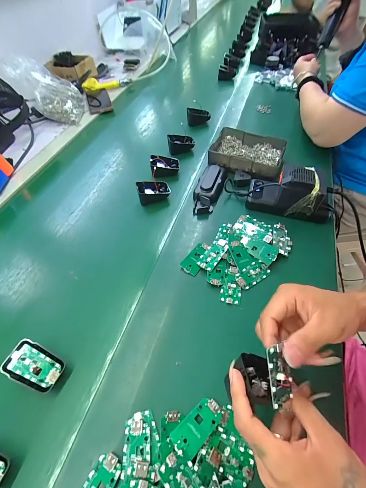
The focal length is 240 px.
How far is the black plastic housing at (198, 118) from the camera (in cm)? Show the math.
Edge pixels: (187, 117), (210, 117)
Physical span ≈ 7.0 cm
Span in the image = 210 − 187 = 23 px
Distance = focal length × physical span / span in the image = 240 × 7.0 / 23 = 73.0 cm
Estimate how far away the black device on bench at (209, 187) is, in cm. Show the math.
Edge pixels: (219, 166), (196, 215)
Physical span ≈ 11.6 cm
Span in the image = √((219 − 196)² + (215 − 166)²) = 54 px
Distance = focal length × physical span / span in the image = 240 × 11.6 / 54 = 51.6 cm
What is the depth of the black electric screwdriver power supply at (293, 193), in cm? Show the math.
Edge pixels: (250, 183), (328, 199)
Physical span ≈ 14.8 cm
Span in the image = √((328 − 250)² + (199 − 183)²) = 80 px
Distance = focal length × physical span / span in the image = 240 × 14.8 / 80 = 44.4 cm
